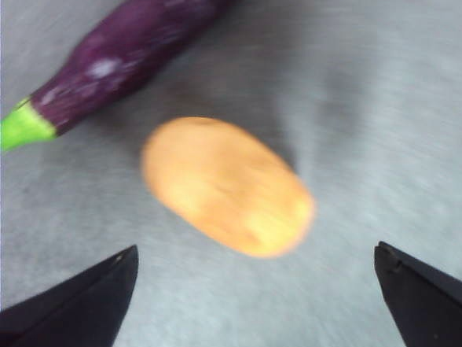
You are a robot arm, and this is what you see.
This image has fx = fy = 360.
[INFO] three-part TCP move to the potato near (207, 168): 0.023 meters to the left, then 0.020 meters up, then 0.042 meters forward.
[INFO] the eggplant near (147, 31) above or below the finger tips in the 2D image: Above.
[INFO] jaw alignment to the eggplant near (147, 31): 0.053 meters to the left, then 0.080 meters up.
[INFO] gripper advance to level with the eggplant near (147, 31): 0.073 meters.
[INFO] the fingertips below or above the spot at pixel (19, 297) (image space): Above.
